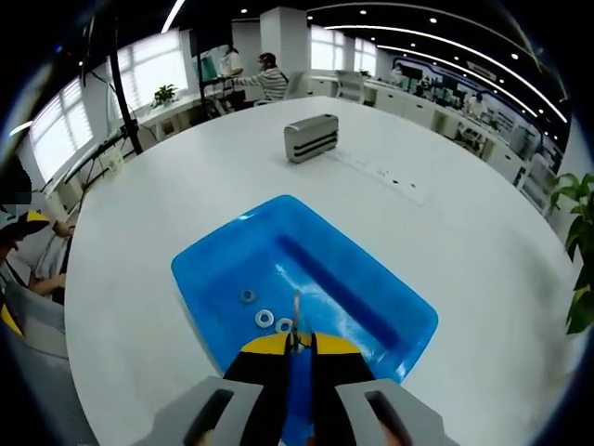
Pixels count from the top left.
(1) In this picture, how far from the camera is the container at (353, 288), in cm? Format: JSON
Solution: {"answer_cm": 15.8}
(2) Along the optical axis, what's the offset from the spot at pixel (194, 368) to the spot at pixel (313, 104), in cm? Format: JSON
Solution: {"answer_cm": 54.1}
(3) Please compare the spot at pixel (213, 177) and the spot at pixel (207, 265) and say which is nearer to the camera. Format: JSON
Solution: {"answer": "spot at pixel (207, 265)"}
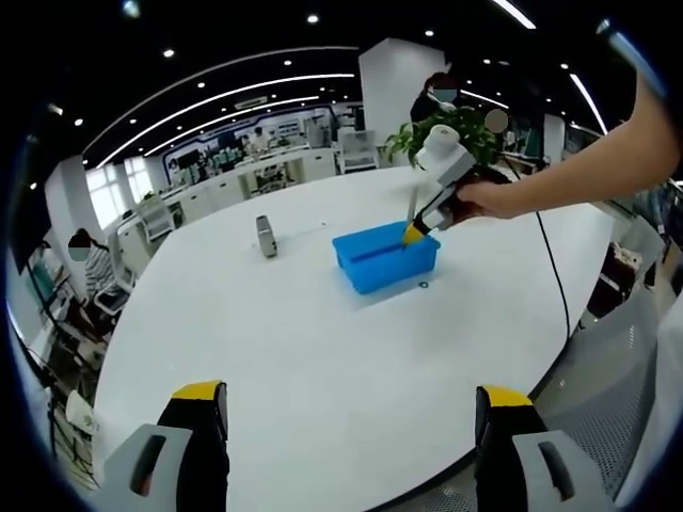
(4) In this picture, how far from the camera is the washer at (423, 284), in cm? Format: JSON
Solution: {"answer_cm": 36.7}
(5) Along the optical axis, what's the offset from the spot at pixel (527, 182) to the spot at pixel (308, 180), in cm? Format: JSON
Solution: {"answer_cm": 229.3}
(6) Please compare the spot at pixel (328, 134) and the spot at pixel (250, 314) and say which is nearer to the camera. Format: JSON
Solution: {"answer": "spot at pixel (250, 314)"}
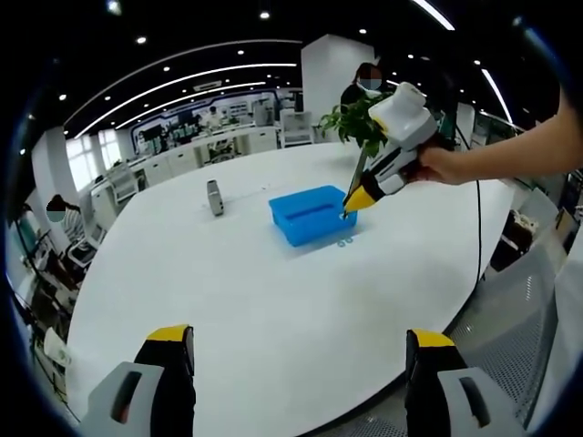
(7) In this picture, how far from the camera is the spot at pixel (195, 99), in cm? Format: JSON
Solution: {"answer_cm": 375.1}
(8) Along the optical axis, what's the offset from the spot at pixel (368, 275) to the spot at pixel (394, 235), in cm? Format: JSON
Solution: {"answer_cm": 7.7}
(9) Please compare the spot at pixel (309, 251) and the spot at pixel (451, 205) and say which is nearer to the camera. Format: JSON
Solution: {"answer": "spot at pixel (309, 251)"}
